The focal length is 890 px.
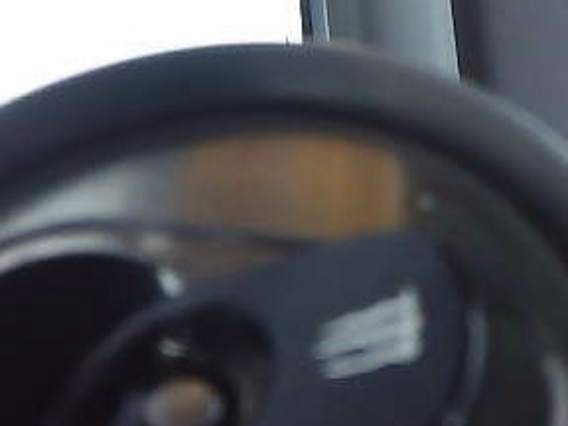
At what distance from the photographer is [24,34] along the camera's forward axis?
0.944ft

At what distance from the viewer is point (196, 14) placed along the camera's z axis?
372 mm

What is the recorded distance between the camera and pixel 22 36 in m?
0.29

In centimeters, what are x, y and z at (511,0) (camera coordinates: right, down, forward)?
(13.4, -12.6, 51.3)

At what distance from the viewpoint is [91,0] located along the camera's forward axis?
0.32 meters

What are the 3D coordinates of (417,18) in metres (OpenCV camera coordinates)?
(0.076, -0.112, 0.509)

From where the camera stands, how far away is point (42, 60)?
0.29 meters

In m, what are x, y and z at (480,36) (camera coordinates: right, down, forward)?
(0.117, -0.106, 0.524)

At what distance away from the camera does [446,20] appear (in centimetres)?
50.1

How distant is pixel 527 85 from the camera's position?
1.667 feet

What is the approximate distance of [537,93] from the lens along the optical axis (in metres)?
0.51

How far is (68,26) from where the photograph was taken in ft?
1.00
